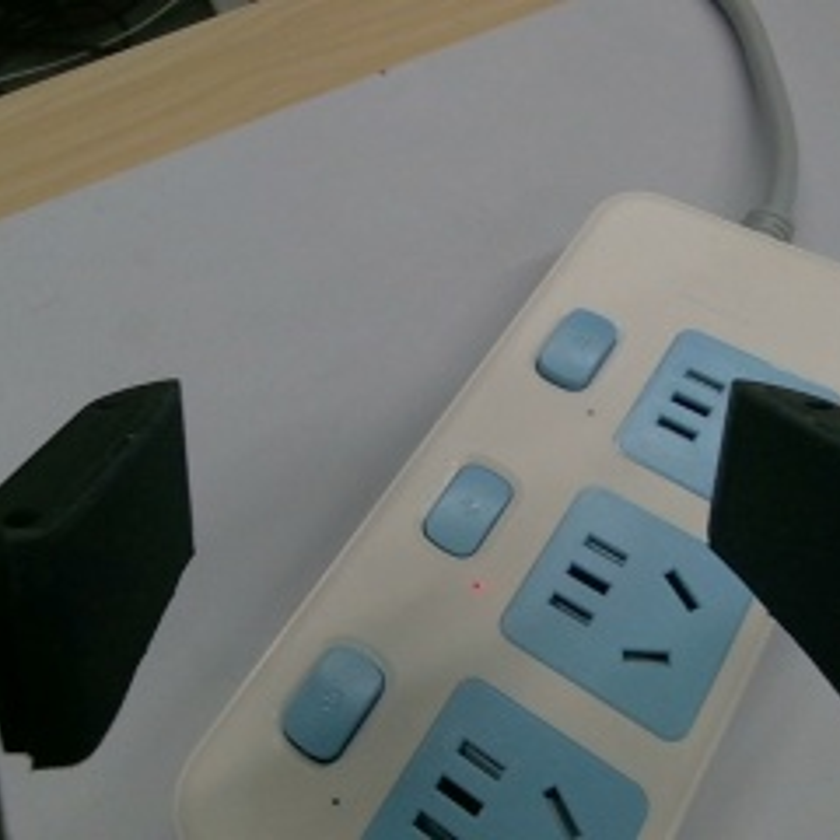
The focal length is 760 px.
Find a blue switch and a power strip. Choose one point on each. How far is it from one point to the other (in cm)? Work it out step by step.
Blue switch: pixel (341, 691), depth ≈ 12.6 cm
Power strip: pixel (495, 687), depth ≈ 12.5 cm
Gap across the image ≈ 2.5 cm
Depth gap = 12.6 - 12.5 = 0.1 cm
Distance = √(gap across the image² + depth gap²) = √(2.5² + 0.1²) = 2.5 cm
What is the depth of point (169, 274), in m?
0.217
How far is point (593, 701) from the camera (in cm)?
12.3
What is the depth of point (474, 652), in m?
0.128
